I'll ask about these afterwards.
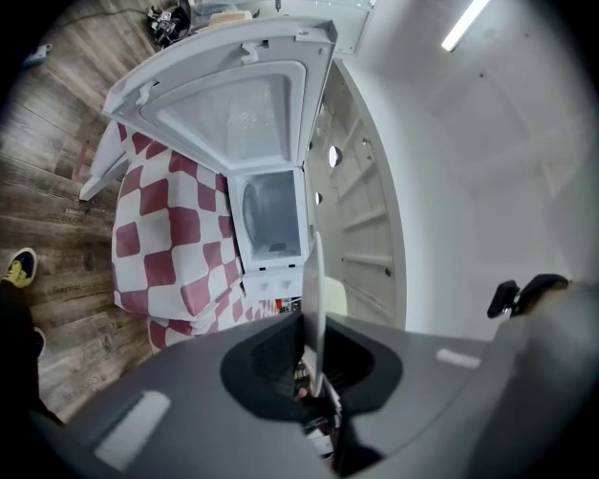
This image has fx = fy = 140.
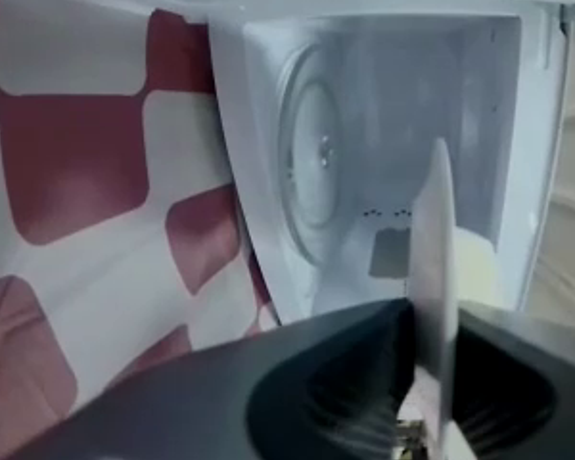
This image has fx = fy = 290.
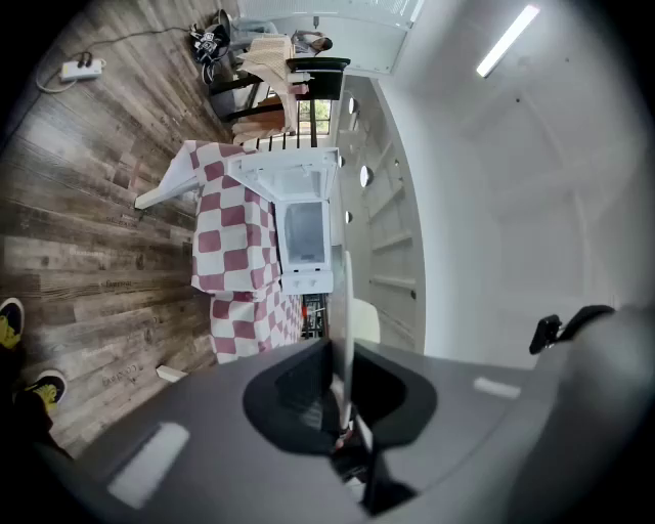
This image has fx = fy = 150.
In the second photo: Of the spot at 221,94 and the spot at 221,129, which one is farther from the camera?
the spot at 221,129
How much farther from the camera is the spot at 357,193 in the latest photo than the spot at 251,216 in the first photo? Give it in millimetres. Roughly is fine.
4812 mm
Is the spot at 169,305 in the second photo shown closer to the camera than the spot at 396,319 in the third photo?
yep
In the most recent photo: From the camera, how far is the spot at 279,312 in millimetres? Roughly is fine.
691 mm
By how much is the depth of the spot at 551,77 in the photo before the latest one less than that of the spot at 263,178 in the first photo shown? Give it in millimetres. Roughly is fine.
549 mm
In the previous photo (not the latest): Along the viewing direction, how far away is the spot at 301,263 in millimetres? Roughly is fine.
306 mm
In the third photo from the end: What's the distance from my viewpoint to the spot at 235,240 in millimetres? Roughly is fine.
493 mm
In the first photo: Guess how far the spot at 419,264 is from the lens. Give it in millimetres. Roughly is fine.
1414 mm
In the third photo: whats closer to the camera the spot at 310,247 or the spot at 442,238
the spot at 310,247
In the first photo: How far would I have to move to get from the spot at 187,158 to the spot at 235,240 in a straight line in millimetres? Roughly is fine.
307 mm
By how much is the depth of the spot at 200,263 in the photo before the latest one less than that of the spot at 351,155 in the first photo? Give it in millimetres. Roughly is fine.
3621 mm
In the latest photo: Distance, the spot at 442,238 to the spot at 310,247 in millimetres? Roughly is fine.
1814 mm
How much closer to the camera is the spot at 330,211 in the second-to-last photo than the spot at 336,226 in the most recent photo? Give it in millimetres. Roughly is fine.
5121 mm
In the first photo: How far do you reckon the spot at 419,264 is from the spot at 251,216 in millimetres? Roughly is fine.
1884 mm
